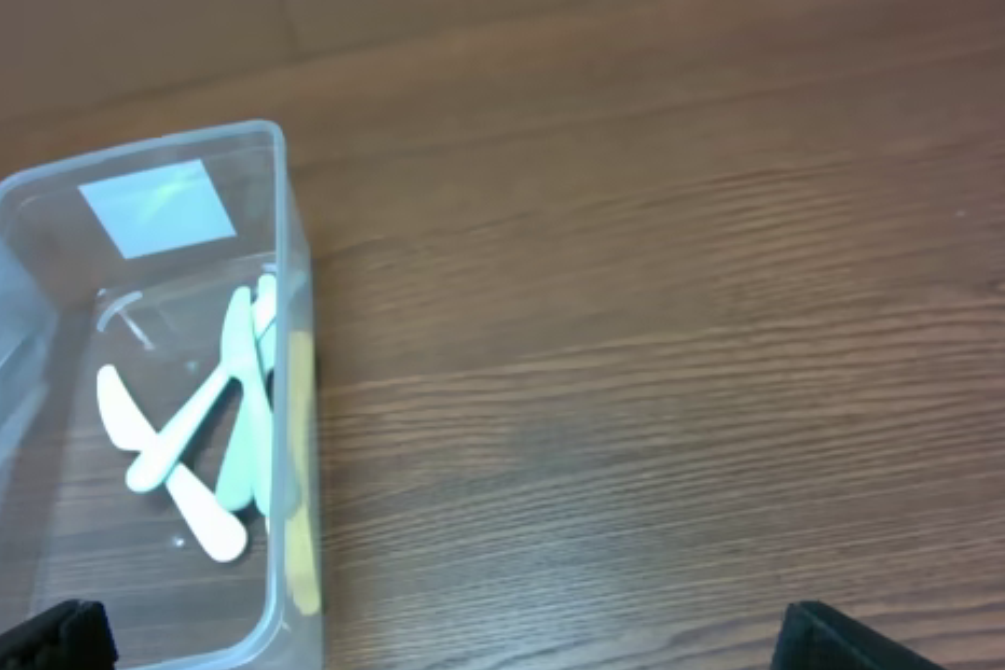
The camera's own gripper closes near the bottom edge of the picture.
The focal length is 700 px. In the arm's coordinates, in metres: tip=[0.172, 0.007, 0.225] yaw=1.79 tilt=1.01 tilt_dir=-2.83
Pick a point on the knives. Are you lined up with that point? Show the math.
Knives: at (240, 464)
Going straight down, the gripper lands: below the image
Gap right in the image ≈ -0.143 m
Gap up in the image ≈ 0.154 m
Image right, in the arm's axes = (cos(yaw), sin(yaw)) = (cos(1.79), sin(1.79)) = (-0.217, 0.976)
Image up, in the arm's axes = (-sin(yaw), cos(yaw)) = (-0.976, -0.217)
Move = gap right × image right + gap up × image up = -0.143 × (-0.217, 0.976) + 0.154 × (-0.976, -0.217) = (-0.119, -0.173) m
New position = tip + move = (0.172, 0.007) + (-0.119, -0.173) = (0.053, -0.166) m
Length of the move = √((-0.119)² + (-0.173)²) = 0.210 m
Lined up (within 0.02 m)? 0.210 ≥ 0.02, so no
